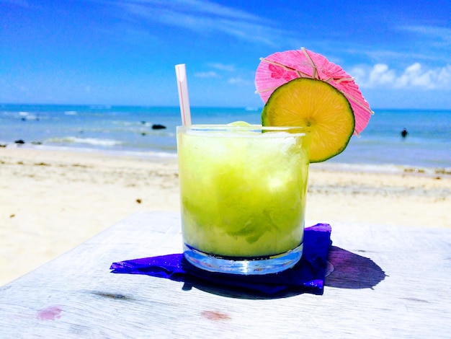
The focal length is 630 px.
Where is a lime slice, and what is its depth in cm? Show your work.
Position in the image: (313, 115)
Opposite edges: (274, 91), (350, 138)
Size in pixels = sqrt((350 - 274)^2 + (138 - 91)^2) = 89 px
Actual size: about 5.8 cm
Distance from the camera = focal length * actual size / size in pixels = 630 * 5.8 / 89 = 41.1 cm
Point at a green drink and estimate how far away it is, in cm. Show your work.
Position in the image: (242, 197)
Opposite edges: (239, 126), (246, 273)
Size in pixels = sqrt((246 - 239)^2 + (273 - 126)^2) = 147 px
Actual size: about 9.1 cm
Distance from the camera = focal length * actual size / size in pixels = 630 * 9.1 / 147 = 39.0 cm
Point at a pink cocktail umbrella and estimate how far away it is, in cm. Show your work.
Position in the image: (310, 69)
Opposite edges: (261, 60), (372, 111)
Size in pixels = sqrt((372 - 261)^2 + (111 - 60)^2) = 122 px
Actual size: about 8.1 cm
Distance from the camera = focal length * actual size / size in pixels = 630 * 8.1 / 122 = 41.8 cm
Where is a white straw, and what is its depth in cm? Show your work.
Position in the image: (183, 94)
Opposite edges: (180, 64), (186, 125)
Size in pixels = sqrt((186 - 180)^2 + (125 - 64)^2) = 61 px
Actual size: about 4.0 cm
Distance from the camera = focal length * actual size / size in pixels = 630 * 4.0 / 61 = 41.3 cm
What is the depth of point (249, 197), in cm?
38.8
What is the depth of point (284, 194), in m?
0.40
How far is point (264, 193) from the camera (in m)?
0.39
